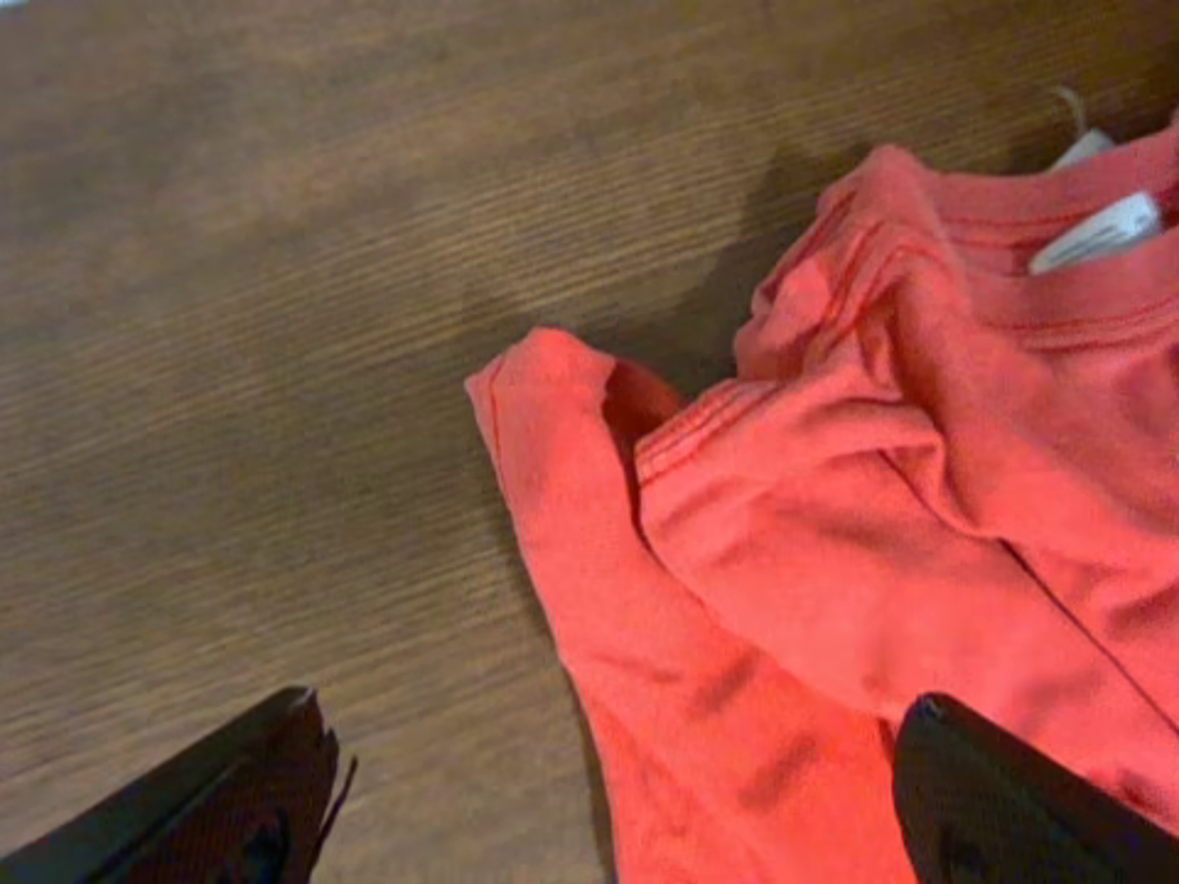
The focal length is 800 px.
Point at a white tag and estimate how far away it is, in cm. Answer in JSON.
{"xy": [1123, 224], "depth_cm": 21.8}
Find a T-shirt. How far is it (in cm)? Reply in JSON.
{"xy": [1025, 492], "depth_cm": 18.0}
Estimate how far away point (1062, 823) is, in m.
0.063
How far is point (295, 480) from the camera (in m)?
0.206
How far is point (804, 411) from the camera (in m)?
0.176
